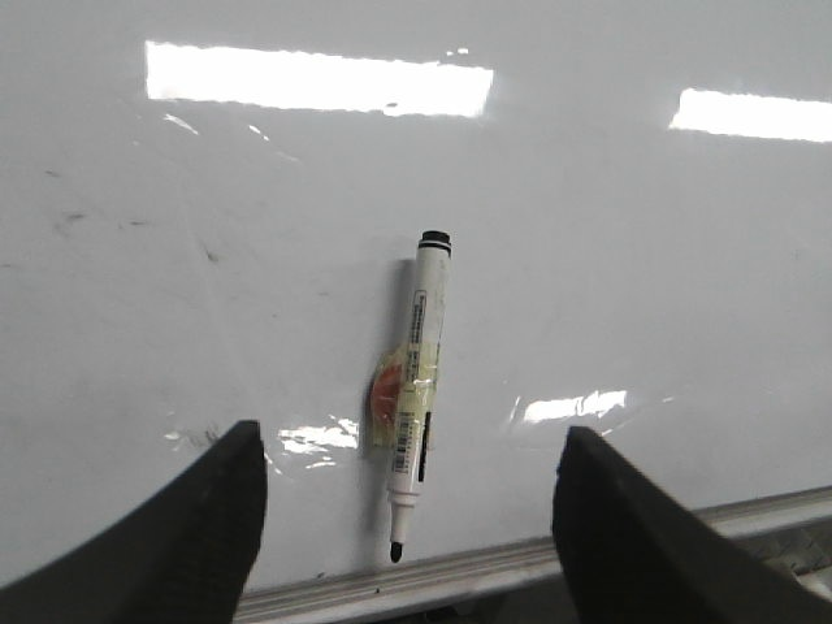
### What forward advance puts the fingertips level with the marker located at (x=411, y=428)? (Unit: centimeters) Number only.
13

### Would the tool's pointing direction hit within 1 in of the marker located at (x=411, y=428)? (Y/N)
N

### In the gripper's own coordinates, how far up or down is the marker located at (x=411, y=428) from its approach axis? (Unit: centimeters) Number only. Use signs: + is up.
-8

